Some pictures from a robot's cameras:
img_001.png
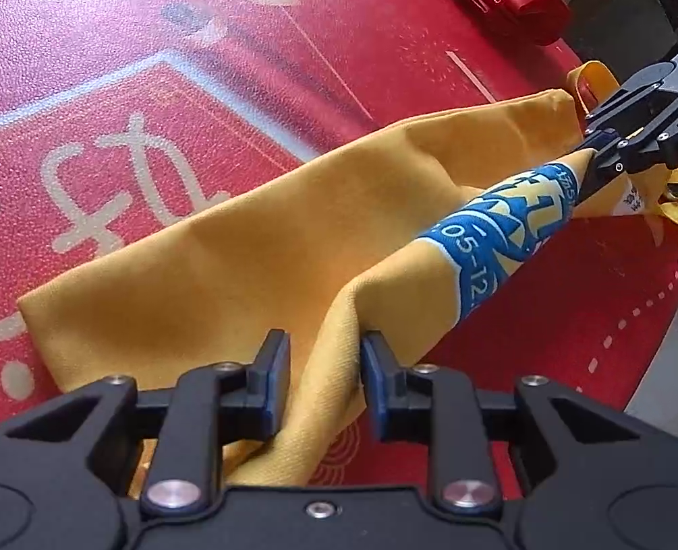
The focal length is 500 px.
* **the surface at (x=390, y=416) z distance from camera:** 0.11 m
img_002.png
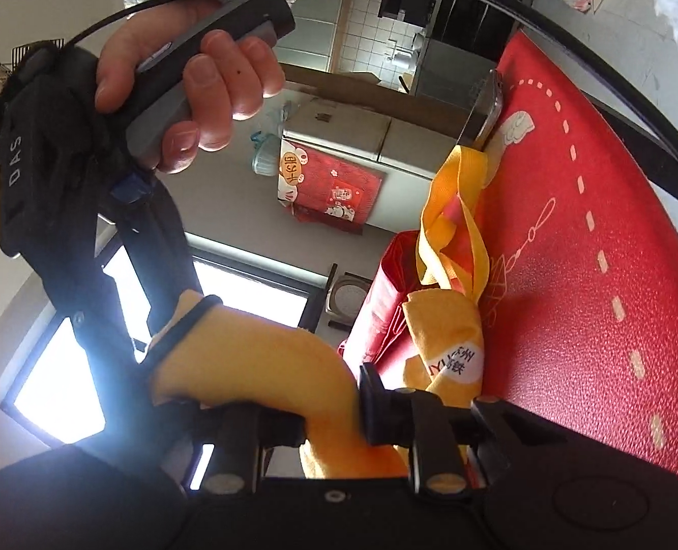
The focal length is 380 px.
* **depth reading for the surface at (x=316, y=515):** 0.05 m
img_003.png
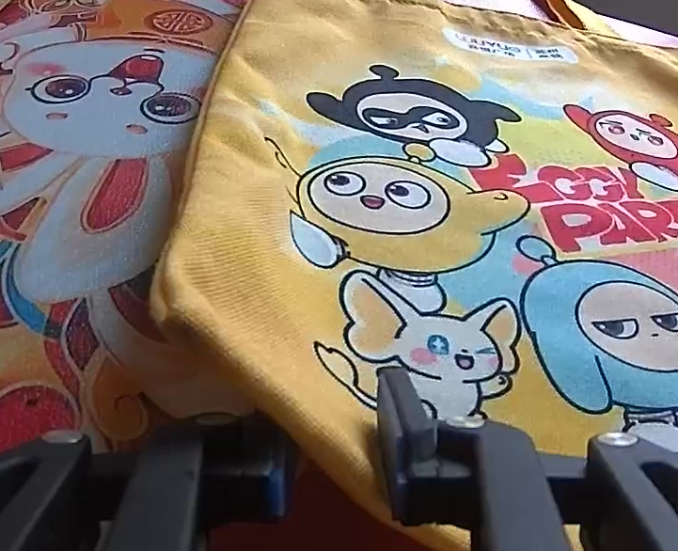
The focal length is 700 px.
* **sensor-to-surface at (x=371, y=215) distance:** 0.25 m
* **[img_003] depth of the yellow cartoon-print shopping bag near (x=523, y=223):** 0.27 m
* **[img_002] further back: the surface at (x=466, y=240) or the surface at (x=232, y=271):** the surface at (x=232, y=271)
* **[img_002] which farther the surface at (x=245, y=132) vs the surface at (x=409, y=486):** the surface at (x=245, y=132)
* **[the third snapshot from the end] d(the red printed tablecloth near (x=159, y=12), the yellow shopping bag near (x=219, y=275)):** 0.19 m
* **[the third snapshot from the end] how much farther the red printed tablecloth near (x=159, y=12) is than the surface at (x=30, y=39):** 0.05 m
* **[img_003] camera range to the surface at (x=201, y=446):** 0.10 m
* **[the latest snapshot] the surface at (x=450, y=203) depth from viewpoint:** 0.27 m
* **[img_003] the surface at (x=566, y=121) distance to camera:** 0.35 m
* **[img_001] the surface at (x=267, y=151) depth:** 0.23 m
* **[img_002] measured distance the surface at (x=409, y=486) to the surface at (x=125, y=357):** 0.11 m
